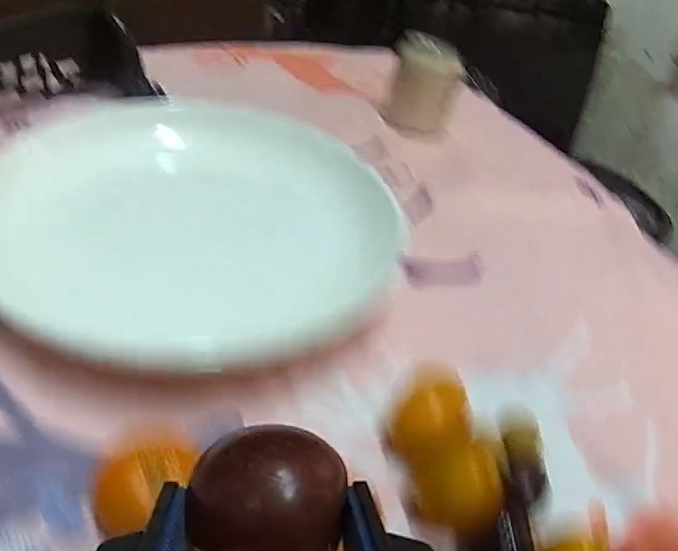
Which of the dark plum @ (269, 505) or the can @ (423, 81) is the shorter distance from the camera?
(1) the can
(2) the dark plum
2

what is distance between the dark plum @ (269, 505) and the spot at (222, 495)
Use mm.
11 mm

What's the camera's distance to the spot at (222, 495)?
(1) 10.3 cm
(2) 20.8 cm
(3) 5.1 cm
1

